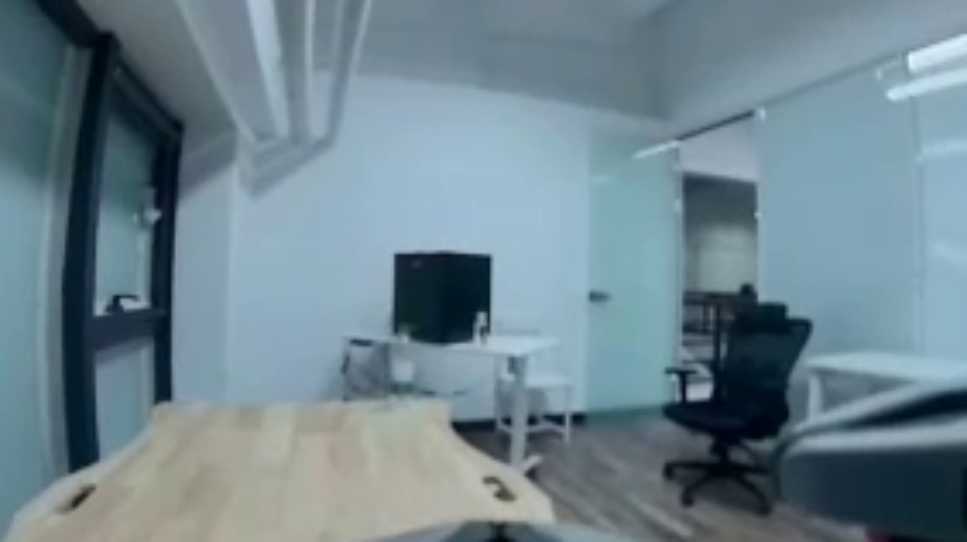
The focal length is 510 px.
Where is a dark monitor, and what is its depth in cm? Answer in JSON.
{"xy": [440, 296], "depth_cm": 268.0}
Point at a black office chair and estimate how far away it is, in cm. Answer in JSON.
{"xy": [752, 413], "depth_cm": 252.4}
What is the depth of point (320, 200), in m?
3.38
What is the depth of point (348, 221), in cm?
343.3
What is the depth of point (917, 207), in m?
2.32
